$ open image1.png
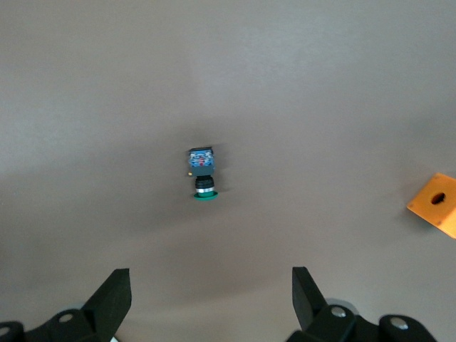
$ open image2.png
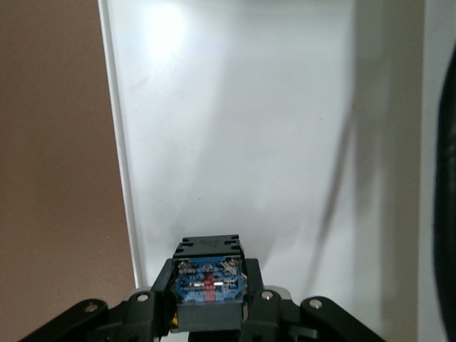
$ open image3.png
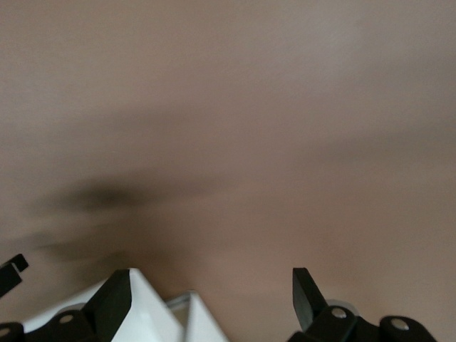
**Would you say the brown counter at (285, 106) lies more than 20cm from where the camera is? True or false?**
true

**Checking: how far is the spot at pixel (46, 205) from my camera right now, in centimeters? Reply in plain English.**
Looks like 42.8cm.

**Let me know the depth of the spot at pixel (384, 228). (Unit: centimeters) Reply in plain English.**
About 46.3cm.

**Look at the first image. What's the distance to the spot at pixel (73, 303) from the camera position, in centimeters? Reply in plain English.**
Estimated at 51.0cm.

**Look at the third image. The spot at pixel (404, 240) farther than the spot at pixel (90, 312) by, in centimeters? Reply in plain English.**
It's 35.9cm deeper.

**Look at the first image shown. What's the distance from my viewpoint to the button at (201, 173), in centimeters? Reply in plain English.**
Around 40.6cm.

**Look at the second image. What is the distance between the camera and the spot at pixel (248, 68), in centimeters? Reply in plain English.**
Roughly 19.7cm from the viewpoint.

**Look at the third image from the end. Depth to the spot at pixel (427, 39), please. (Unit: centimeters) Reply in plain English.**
The depth is 37.7cm.

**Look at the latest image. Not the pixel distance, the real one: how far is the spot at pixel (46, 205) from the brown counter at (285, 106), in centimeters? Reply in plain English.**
Roughly 39.6cm.

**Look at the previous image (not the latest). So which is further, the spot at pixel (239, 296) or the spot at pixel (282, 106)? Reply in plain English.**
My answer is the spot at pixel (282, 106).

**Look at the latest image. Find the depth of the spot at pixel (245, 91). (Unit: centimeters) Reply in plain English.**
About 38.5cm.

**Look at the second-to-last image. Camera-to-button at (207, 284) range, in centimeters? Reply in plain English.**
12.9cm.

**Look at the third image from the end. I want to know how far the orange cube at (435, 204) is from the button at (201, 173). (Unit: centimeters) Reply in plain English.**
Somewhere around 35.6cm.

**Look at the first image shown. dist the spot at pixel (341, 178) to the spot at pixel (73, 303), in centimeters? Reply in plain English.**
roughly 53.0cm

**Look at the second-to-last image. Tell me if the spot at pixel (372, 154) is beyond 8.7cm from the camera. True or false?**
true

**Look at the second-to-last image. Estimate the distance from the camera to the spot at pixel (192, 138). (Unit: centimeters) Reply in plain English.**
I'd estimate 20.3cm.

